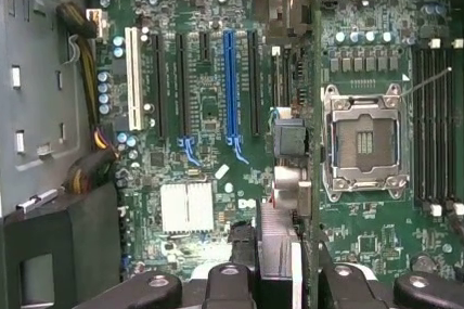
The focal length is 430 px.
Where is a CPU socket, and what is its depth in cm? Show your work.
Position in the image: (365, 130)
Edges: (365, 95), (365, 190)
Size in pixels = 190 - 95 = 95 px
Physical size ≈ 8.3 cm
Depth = focal length * physical size / size in pixels = 430 * 8.3 / 95 = 37.6 cm
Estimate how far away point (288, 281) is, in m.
0.109
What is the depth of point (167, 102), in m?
0.368
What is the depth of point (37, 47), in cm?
27.7
